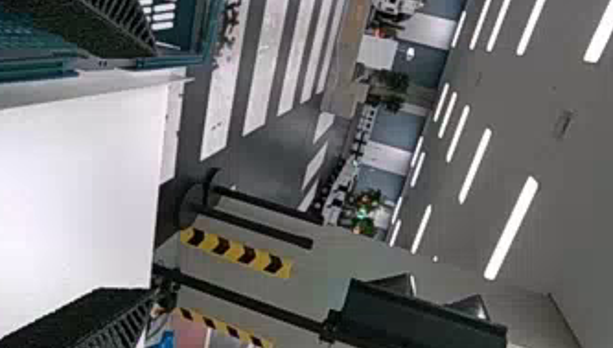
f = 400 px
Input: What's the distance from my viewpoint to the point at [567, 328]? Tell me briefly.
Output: Around 8.7 ft.
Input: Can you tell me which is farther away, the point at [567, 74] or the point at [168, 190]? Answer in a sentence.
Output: That's the point at [567, 74].
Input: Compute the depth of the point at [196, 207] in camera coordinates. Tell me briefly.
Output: Roughly 8.8 ft.
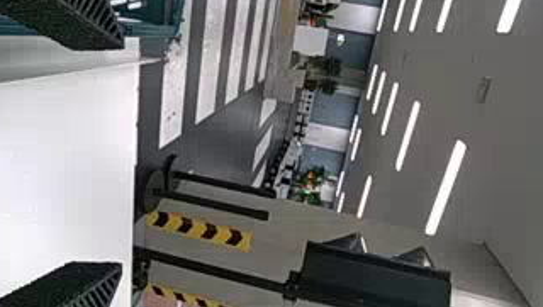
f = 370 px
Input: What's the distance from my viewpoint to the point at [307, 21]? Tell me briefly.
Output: Around 29.4 ft.
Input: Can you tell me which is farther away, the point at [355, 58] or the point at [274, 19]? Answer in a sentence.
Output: That's the point at [355, 58].
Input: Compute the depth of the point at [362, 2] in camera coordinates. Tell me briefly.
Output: Roughly 48.4 ft.
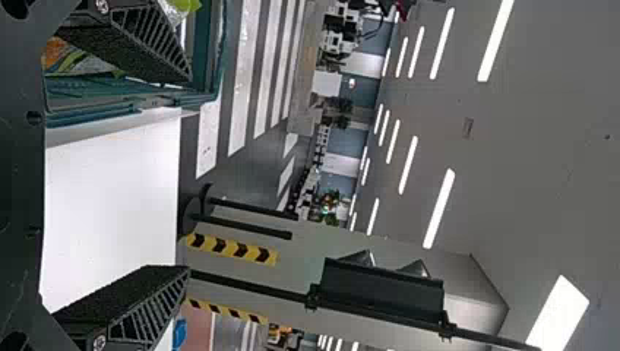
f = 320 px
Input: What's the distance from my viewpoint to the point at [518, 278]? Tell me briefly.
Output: Around 8.1 ft.
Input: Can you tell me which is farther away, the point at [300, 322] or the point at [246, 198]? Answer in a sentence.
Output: That's the point at [246, 198].
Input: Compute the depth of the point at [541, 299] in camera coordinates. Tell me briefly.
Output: Roughly 7.1 ft.
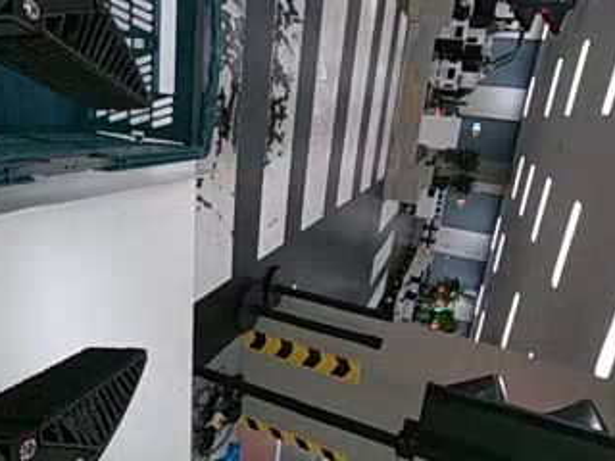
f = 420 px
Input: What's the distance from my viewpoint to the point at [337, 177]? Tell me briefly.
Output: Around 13.3 ft.
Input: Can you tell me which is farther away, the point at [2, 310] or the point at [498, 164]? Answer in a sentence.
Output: That's the point at [498, 164].
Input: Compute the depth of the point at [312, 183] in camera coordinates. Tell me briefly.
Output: Roughly 11.3 ft.
